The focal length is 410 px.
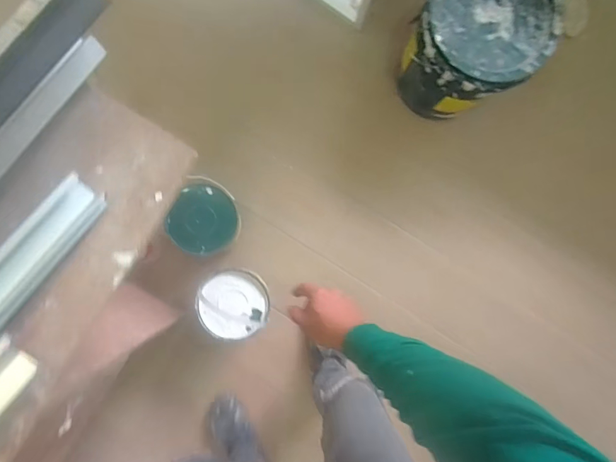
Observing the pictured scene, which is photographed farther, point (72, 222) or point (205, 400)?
point (205, 400)

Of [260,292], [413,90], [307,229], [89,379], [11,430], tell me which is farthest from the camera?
[307,229]

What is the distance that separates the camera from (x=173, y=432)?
1180 mm

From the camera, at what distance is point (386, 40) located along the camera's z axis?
1164 millimetres

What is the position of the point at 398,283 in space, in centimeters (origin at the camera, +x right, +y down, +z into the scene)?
(28.8, 17.2, 129.5)

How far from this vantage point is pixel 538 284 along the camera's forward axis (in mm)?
1138

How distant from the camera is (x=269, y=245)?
120.2cm

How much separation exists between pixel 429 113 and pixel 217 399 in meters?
0.973

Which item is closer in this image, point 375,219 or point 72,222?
point 72,222

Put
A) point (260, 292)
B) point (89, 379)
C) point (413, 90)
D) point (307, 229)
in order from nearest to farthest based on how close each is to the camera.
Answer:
point (89, 379) → point (260, 292) → point (413, 90) → point (307, 229)

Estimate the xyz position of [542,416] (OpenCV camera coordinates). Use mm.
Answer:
(182, 146, 312)

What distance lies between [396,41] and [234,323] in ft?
2.891

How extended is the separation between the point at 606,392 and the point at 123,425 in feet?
4.545

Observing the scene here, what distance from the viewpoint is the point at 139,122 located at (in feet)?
1.417

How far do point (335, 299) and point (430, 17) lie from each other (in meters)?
0.656

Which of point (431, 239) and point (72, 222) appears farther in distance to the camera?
point (431, 239)

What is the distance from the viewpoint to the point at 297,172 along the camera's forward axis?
120.4 centimetres

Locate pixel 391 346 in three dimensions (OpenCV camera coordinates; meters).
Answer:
(0.098, 0.137, 0.471)

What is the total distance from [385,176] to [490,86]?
0.414 metres

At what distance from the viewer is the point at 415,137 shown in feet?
4.098

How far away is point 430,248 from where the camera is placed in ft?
4.142

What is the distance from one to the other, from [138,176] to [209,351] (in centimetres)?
89.0

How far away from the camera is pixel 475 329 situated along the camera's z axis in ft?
4.045
